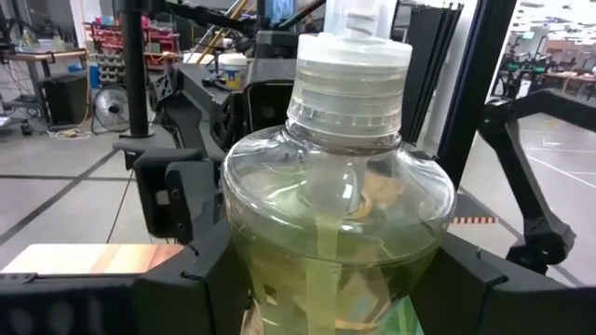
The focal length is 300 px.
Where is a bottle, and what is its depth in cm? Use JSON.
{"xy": [340, 200], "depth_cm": 7.0}
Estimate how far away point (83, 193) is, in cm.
236.8
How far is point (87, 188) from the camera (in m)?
2.443
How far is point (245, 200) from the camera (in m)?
0.072
